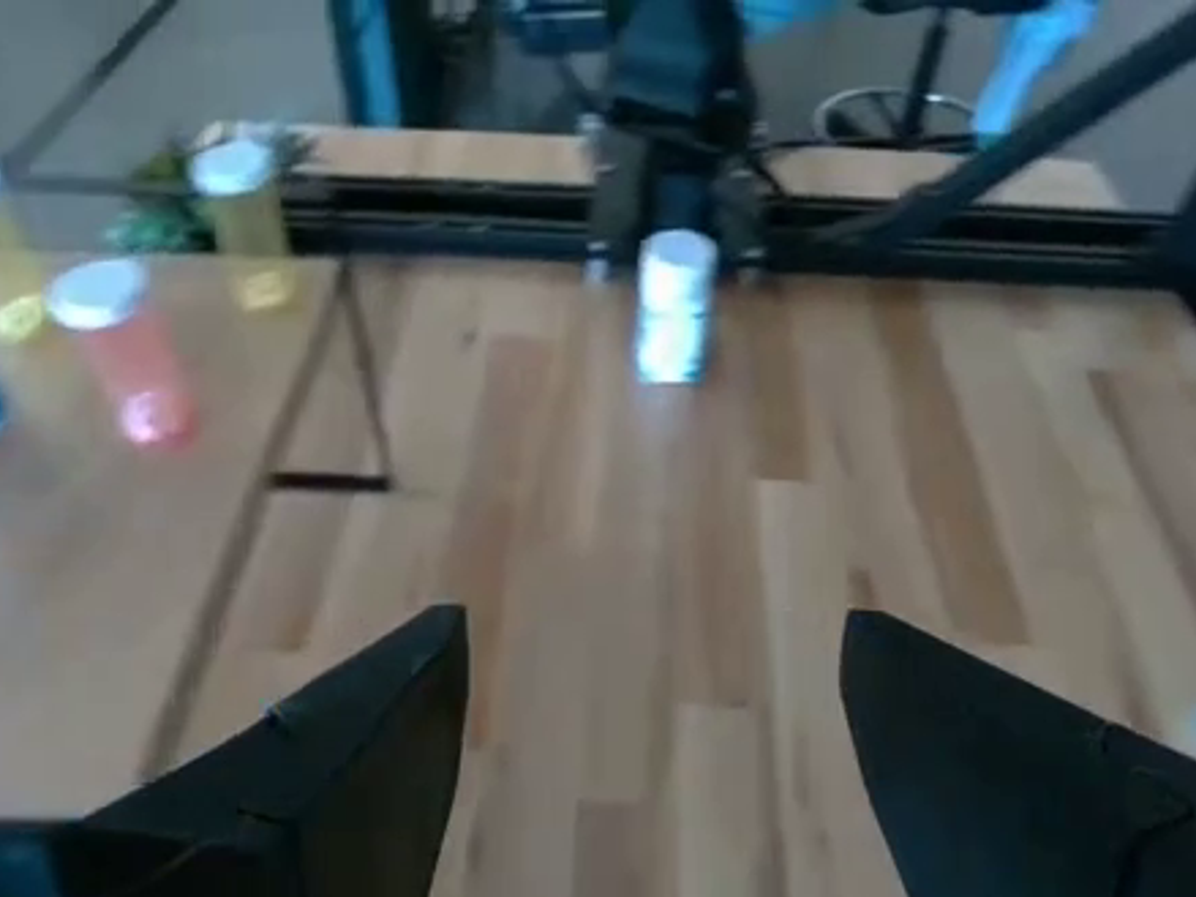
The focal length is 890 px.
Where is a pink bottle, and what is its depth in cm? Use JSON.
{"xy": [99, 290], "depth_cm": 27.4}
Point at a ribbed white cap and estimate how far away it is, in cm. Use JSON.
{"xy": [232, 167], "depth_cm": 32.5}
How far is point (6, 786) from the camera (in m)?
0.229
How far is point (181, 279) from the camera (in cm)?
36.9
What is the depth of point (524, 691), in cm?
41.4
